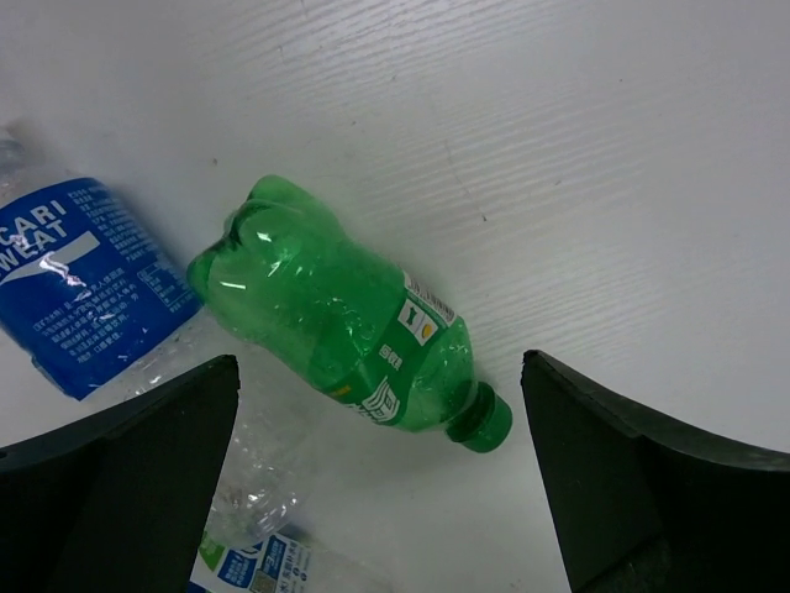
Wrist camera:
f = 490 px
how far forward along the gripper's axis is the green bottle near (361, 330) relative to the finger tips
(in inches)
1.1 inches

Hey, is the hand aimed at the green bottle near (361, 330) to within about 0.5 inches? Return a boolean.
False

